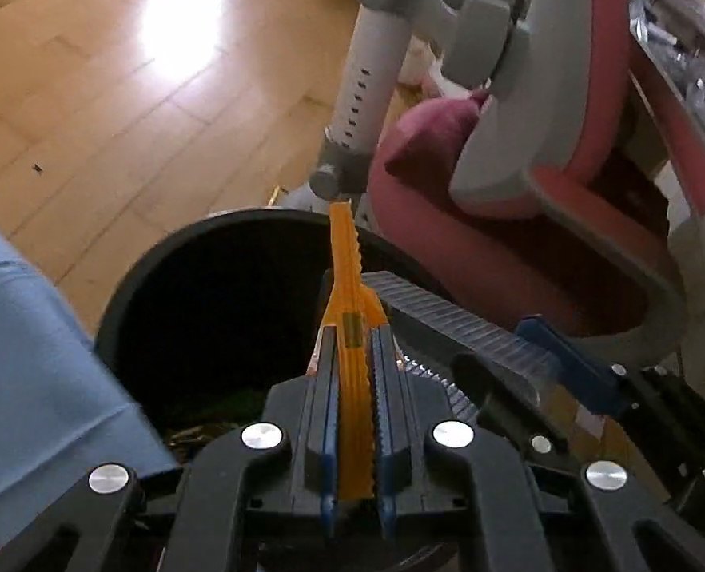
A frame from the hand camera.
The distance from the camera to the point at 575,253 comes out to 49 cm.
As the crow flies, the point at 41,363 to the point at 685,418 is 25 cm.
Taking depth into account, the point at 692,490 and the point at 575,253 are 39 cm apart.
The depth at the point at 685,418 is 17 cm.
From the viewpoint of this photo, the point at 692,490 is 14 cm away.
